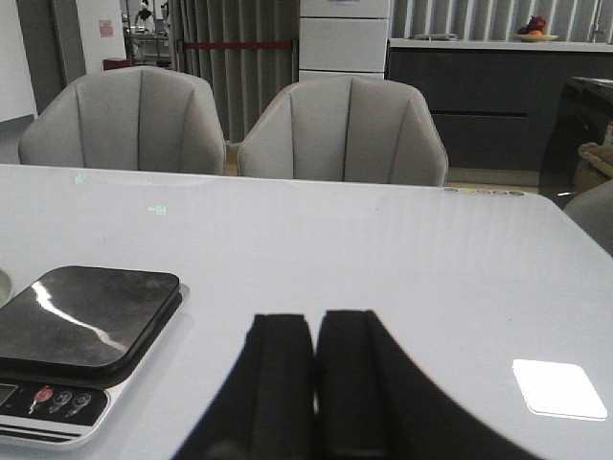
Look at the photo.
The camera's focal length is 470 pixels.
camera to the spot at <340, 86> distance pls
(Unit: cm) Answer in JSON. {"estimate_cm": 117.3}
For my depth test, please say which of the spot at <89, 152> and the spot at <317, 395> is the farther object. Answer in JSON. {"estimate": "spot at <89, 152>"}
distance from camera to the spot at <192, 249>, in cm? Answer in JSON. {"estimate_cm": 61.0}
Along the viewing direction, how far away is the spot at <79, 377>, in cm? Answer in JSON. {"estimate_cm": 34.8}
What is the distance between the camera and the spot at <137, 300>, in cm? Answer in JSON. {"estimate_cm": 42.5}
